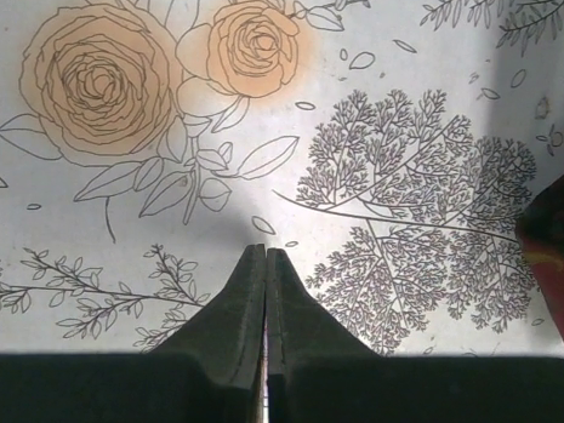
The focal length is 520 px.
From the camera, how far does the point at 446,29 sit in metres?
0.160

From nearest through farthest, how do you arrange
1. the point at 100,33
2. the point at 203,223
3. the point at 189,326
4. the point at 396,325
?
the point at 189,326, the point at 100,33, the point at 203,223, the point at 396,325

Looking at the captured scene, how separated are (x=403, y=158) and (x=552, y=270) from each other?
6.5 cm

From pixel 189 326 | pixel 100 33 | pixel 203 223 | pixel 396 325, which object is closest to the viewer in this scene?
pixel 189 326

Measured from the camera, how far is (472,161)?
17.6 cm

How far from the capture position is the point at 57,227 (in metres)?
0.136

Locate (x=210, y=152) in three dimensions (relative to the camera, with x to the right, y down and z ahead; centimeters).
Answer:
(-2.0, -1.7, 14.5)

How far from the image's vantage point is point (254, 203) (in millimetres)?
153

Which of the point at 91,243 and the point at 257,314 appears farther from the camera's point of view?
the point at 91,243

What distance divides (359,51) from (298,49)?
0.063 feet

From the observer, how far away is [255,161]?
0.491 feet

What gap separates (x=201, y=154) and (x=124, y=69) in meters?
0.030

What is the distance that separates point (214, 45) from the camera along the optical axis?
5.42 inches

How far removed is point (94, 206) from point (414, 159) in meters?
0.098

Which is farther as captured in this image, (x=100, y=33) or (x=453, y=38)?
(x=453, y=38)

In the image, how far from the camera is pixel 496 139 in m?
0.177

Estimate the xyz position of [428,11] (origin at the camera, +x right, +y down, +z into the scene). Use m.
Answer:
(0.045, -0.061, 0.156)

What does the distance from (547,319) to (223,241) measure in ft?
0.451

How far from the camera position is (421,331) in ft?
0.611

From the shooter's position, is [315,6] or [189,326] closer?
[189,326]

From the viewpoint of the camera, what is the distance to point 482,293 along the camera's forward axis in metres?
0.192

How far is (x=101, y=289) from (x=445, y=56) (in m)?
0.125

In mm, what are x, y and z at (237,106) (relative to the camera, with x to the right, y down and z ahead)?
(-12, -29, 144)
